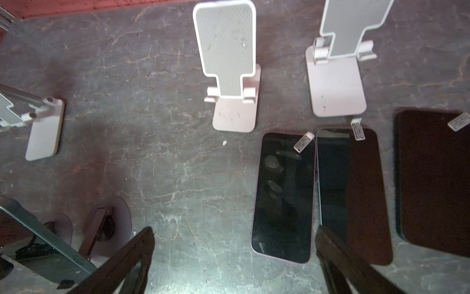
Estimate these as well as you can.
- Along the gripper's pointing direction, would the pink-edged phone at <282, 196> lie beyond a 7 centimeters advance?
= yes
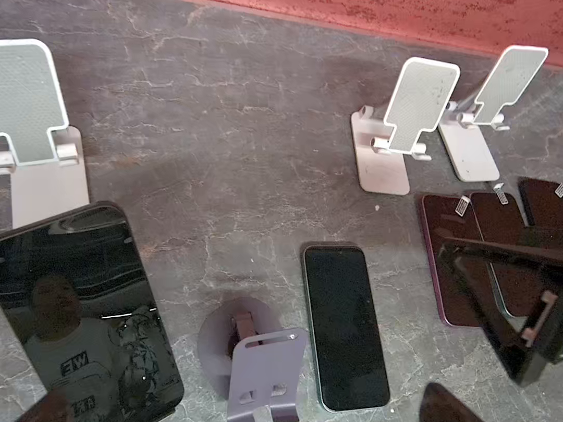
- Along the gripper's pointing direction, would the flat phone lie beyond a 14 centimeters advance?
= yes
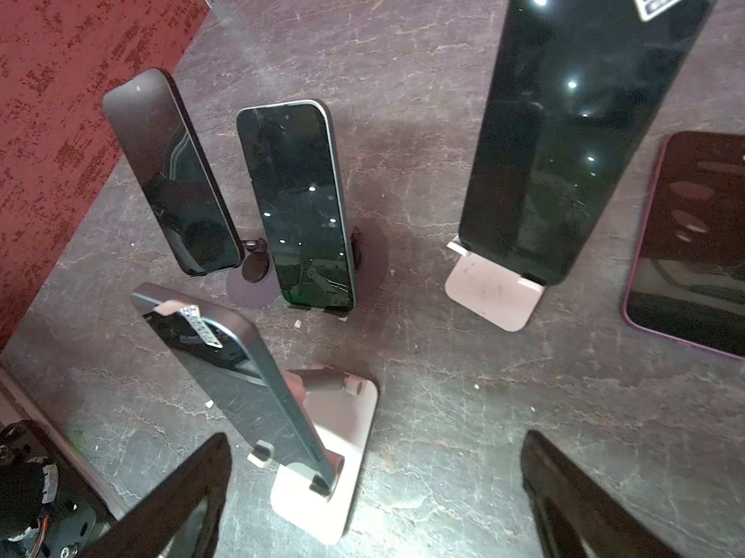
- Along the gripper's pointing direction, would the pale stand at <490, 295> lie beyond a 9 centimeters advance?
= yes
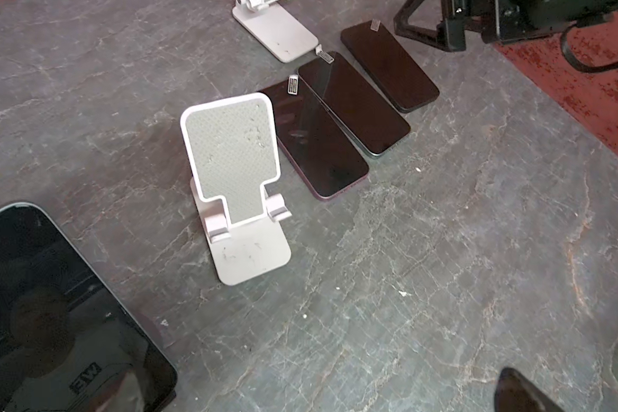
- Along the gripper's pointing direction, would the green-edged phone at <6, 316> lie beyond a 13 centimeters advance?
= no
